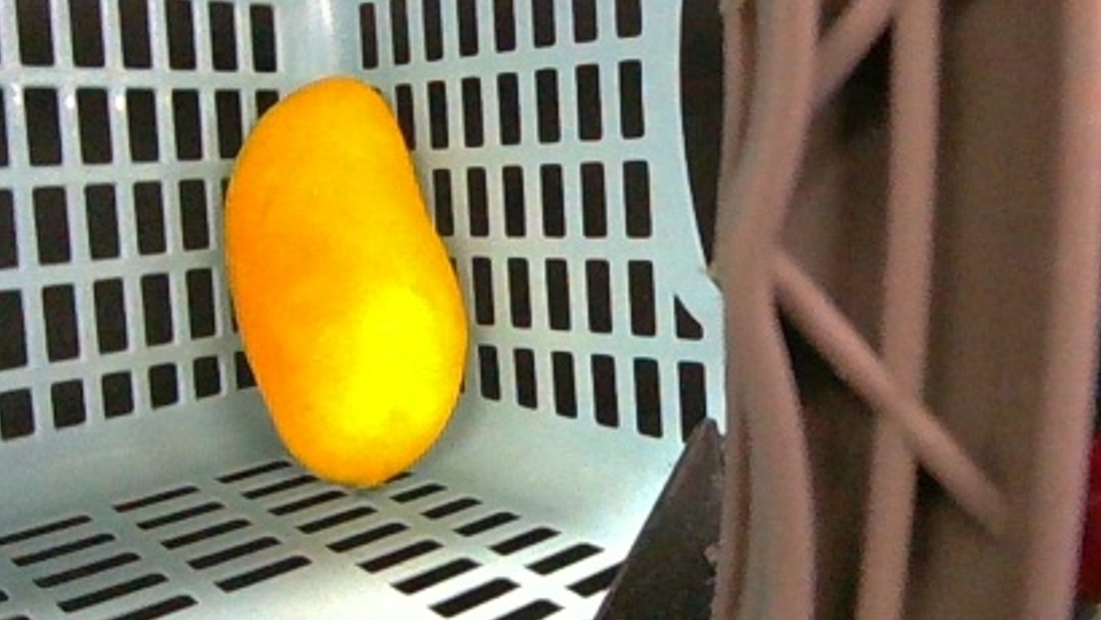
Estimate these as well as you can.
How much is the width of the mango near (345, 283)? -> 6.0 centimeters
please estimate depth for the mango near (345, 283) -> 28.8 centimeters
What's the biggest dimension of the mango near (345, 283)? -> 10.9 centimeters
